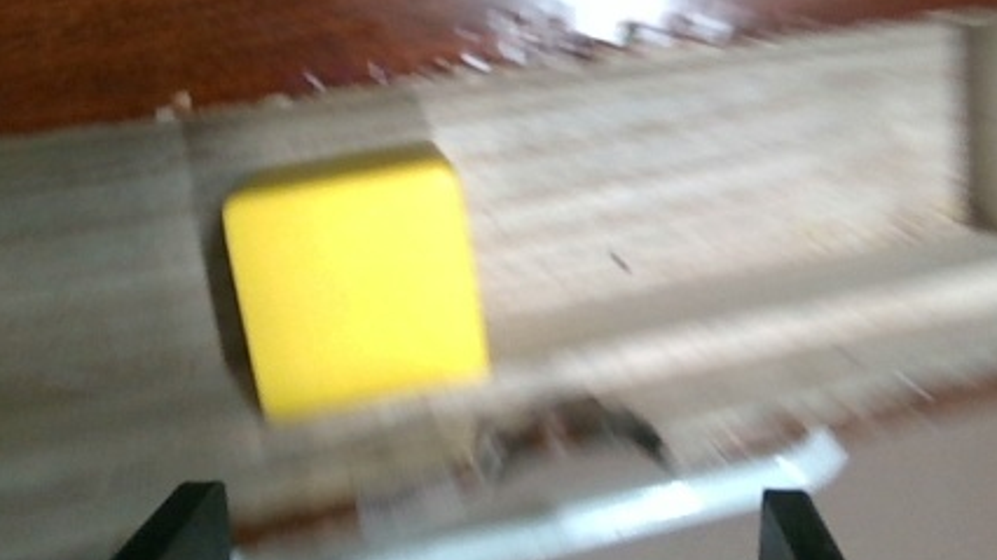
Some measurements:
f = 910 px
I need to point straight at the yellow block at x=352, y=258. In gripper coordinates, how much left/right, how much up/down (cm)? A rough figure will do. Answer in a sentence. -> Aligning the claw with the yellow block at x=352, y=258 in the end effector's frame takes 4 centimeters to the left and 4 centimeters up.
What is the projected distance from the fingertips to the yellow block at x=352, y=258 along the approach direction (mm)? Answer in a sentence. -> Along the gripper's pointing direction, the yellow block at x=352, y=258 lies ahead of the fingertips by 48 millimeters.
